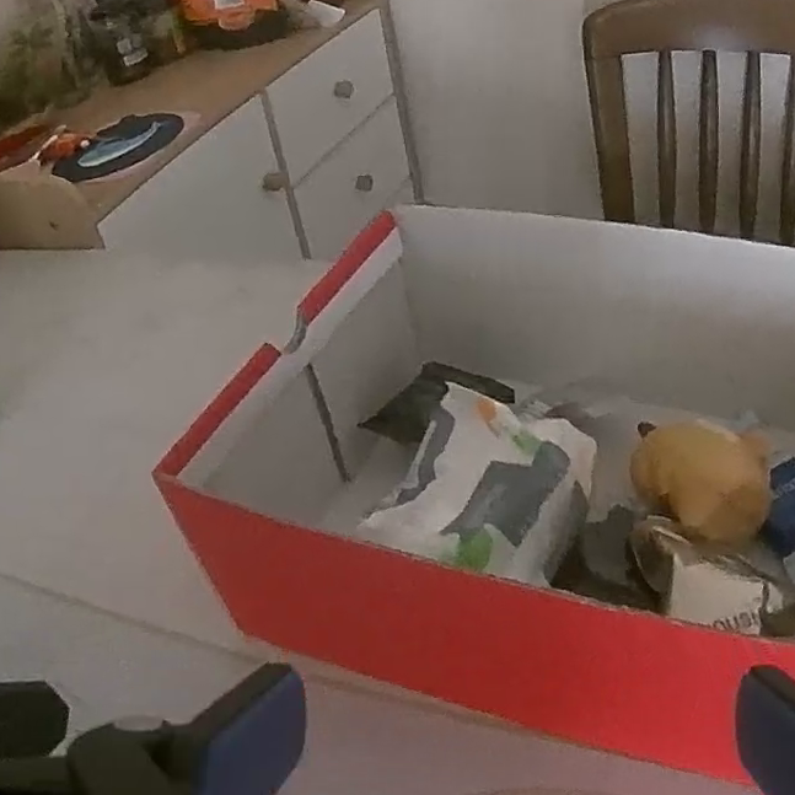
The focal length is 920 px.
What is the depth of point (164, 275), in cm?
62.5
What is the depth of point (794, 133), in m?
0.979
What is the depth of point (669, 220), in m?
1.081
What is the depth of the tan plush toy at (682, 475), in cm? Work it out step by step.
Actual span ≈ 6.1 cm
Endpoints: (632, 463), (770, 497)
Span in pixels = sqrt((770 - 632)^2 + (497 - 463)^2) = 142 px
Distance from the camera = focal length * actual span / span in pixels = 920 * 6.1 / 142 = 39.5 cm
